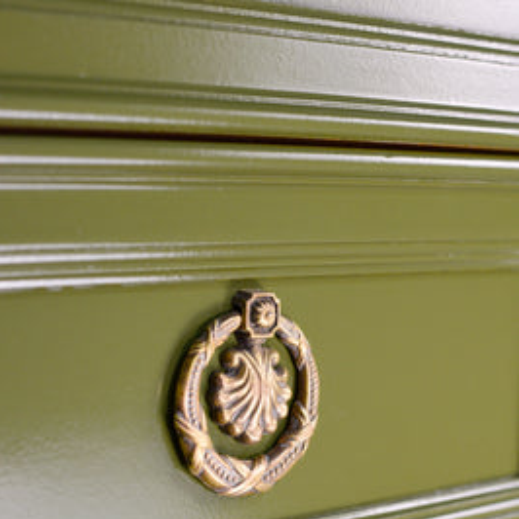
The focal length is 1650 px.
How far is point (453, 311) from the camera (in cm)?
62.6
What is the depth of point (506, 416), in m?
0.658
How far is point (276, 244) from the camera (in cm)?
55.8
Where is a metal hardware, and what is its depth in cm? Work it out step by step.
Position in the image: (246, 397)
Edges: (231, 494), (262, 291)
Size in the image = √((262 − 231)² + (494 − 291)²) = 205 px
True size ≈ 6.9 cm
Depth = focal length × true size ÷ size in the image = 1650 × 6.9 ÷ 205 = 55.5 cm
